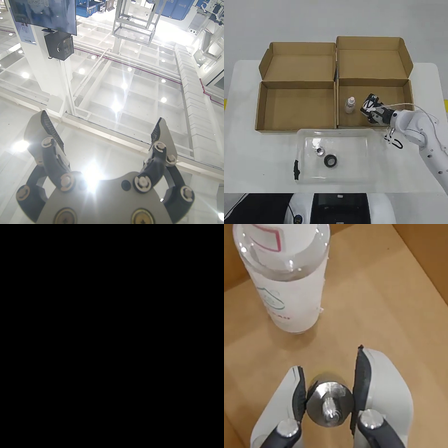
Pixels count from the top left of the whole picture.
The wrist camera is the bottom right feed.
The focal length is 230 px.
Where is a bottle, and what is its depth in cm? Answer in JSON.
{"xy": [284, 244], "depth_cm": 8.2}
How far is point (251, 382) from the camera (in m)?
0.174
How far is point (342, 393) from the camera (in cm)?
11.4
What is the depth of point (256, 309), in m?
0.182
